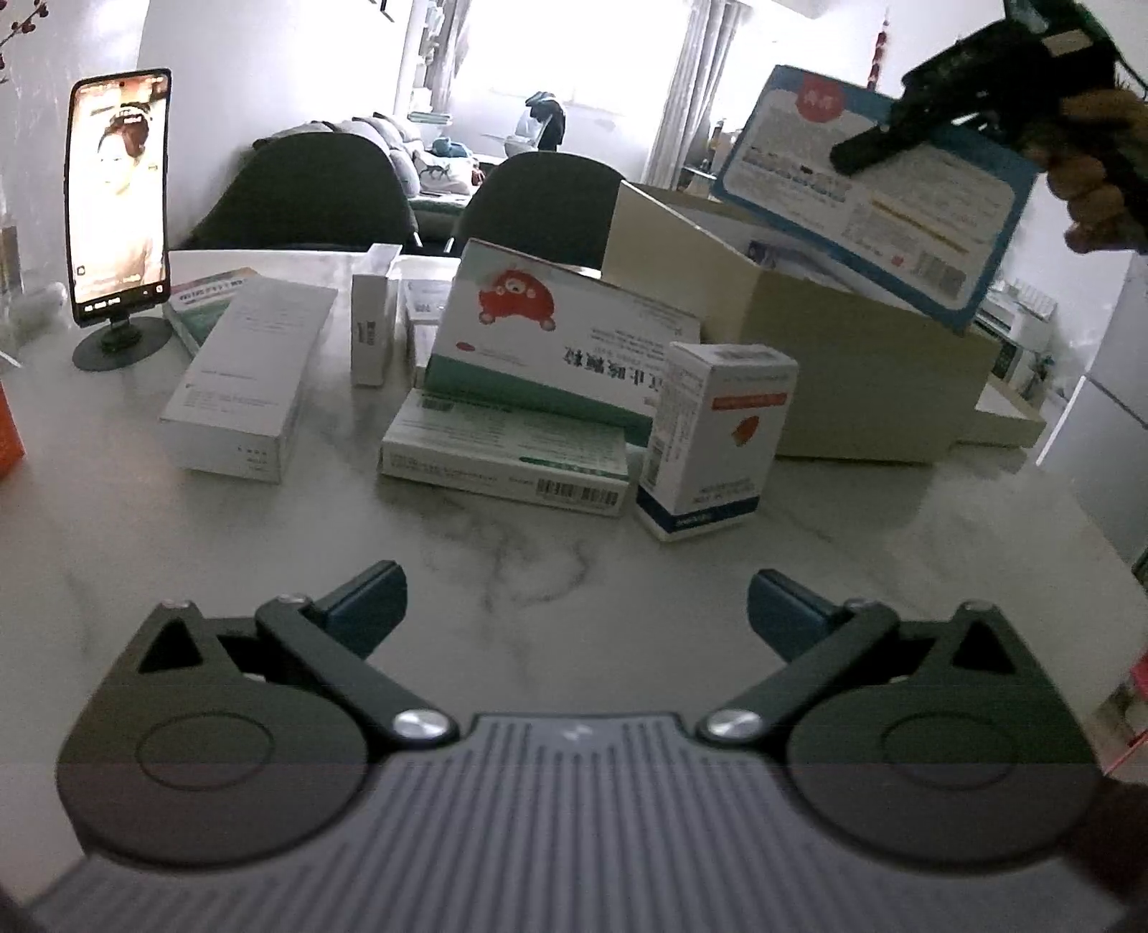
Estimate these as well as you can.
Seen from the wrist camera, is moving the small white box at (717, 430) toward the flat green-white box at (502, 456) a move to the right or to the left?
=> left
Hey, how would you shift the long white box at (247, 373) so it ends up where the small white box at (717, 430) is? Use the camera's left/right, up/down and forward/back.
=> 8.5 inches to the right, 1.1 inches down, 0.1 inches back
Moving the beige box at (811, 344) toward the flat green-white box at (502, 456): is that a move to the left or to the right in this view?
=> left
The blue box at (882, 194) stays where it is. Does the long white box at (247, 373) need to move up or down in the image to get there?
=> up
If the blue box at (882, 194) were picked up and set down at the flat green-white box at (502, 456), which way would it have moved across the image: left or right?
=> left
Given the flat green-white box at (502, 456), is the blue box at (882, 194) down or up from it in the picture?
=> up
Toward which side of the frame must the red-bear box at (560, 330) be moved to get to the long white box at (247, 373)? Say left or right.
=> left
